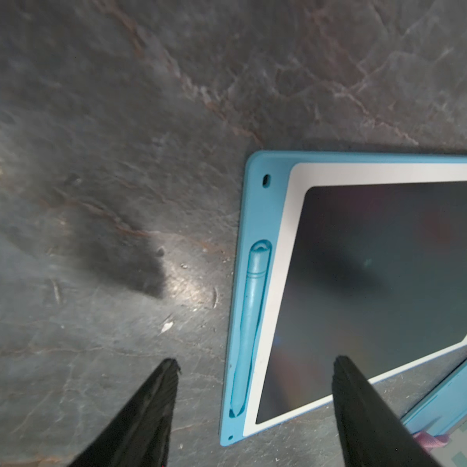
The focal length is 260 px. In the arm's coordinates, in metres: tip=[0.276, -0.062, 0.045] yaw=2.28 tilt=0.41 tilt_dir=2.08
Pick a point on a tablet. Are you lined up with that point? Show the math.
Tablet: pixel (389, 247)
Spot straight below the gripper: (224, 306)
Offset right in the image ~ 0.093 m
Offset up in the image ~ 0.009 m
Image right, in the arm's axes = (cos(yaw), sin(yaw)) = (cos(2.28), sin(2.28)) = (-0.651, 0.759)
Image up, in the arm's axes = (-sin(yaw), cos(yaw)) = (-0.759, -0.651)
Move = offset right * image right + offset up * image up = 0.093 * (-0.651, 0.759) + 0.009 * (-0.759, -0.651) = (-0.067, 0.065) m
New position = tip + move = (0.276, -0.062) + (-0.067, 0.065) = (0.209, 0.003) m
Length of the move = sqrt((-0.067)**2 + 0.065**2) = 0.093 m
Lined up (within 0.02 m)? 0.093 >= 0.02, so no
